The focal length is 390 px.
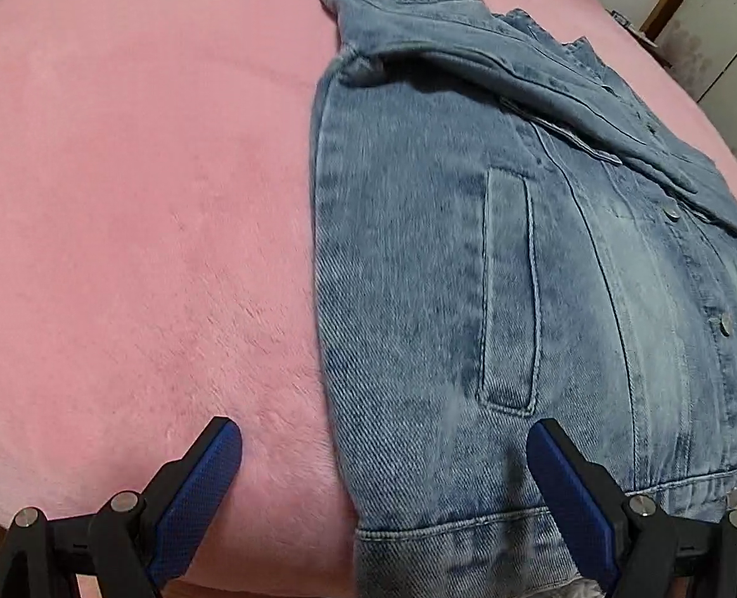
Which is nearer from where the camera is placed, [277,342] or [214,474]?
[214,474]

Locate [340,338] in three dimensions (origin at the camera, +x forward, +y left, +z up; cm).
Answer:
(12.8, 0.9, -1.3)

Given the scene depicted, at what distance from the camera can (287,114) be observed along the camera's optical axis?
18.5 cm

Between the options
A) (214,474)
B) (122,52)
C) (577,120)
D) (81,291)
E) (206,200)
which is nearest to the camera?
(214,474)

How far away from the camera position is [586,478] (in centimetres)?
7.4

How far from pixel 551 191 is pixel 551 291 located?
73mm

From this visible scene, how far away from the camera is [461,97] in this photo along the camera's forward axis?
8.94 inches

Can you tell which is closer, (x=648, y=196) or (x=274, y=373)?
(x=274, y=373)

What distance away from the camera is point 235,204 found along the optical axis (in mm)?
149

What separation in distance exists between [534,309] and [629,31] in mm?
2016

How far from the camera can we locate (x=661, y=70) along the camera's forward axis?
29.98 inches

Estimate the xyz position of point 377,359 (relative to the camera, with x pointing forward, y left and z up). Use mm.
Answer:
(126, -3, -20)

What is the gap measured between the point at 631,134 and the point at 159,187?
39.5cm

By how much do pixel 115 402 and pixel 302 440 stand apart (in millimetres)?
63

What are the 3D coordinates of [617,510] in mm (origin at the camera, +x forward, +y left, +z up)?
(61, -52, -44)

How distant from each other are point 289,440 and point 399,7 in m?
0.391

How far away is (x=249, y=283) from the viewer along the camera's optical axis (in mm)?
134

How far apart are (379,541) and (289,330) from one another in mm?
74

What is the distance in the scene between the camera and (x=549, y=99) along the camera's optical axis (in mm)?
239

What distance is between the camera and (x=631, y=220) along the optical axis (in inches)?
8.36

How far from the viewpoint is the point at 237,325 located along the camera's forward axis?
126 millimetres

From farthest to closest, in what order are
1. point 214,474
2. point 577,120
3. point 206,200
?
point 577,120
point 206,200
point 214,474

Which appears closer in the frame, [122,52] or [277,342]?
[277,342]
